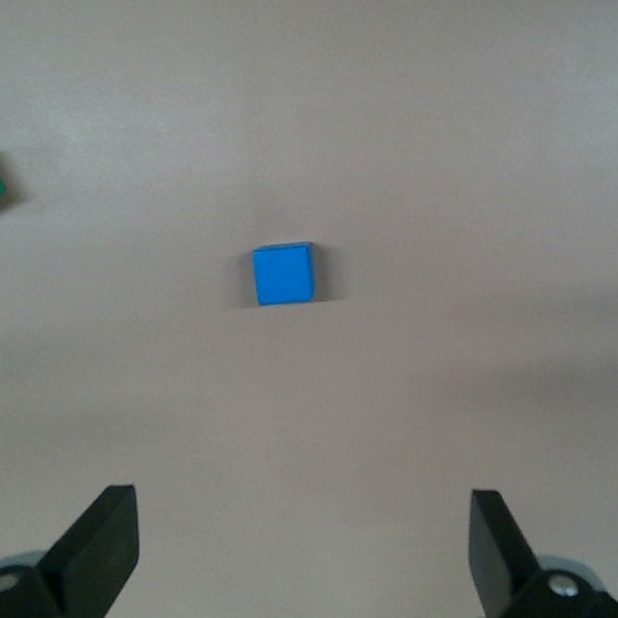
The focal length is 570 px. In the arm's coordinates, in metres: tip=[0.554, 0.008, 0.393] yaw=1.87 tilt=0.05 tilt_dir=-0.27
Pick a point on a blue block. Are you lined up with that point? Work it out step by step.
Blue block: at (283, 271)
Where the gripper would land: (342, 295)
Gap right in the picture ≈ -0.051 m
Gap up in the picture ≈ 0.029 m
Picture right, in the arm's axes = (cos(yaw), sin(yaw)) = (cos(1.87), sin(1.87)) = (-0.295, 0.956)
Picture up, in the arm's axes = (-sin(yaw), cos(yaw)) = (-0.956, -0.295)
Move = gap right * picture right + gap up * picture up = -0.051 * (-0.295, 0.956) + 0.029 * (-0.956, -0.295) = (-0.013, -0.057) m
Target = tip + move = (0.554, 0.008) + (-0.013, -0.057) = (0.541, -0.049) m
Distance to move = sqrt((-0.013)^2 + (-0.057)^2) = 0.058 m
Lined up (within 0.02 m)? 0.058 >= 0.02, so no
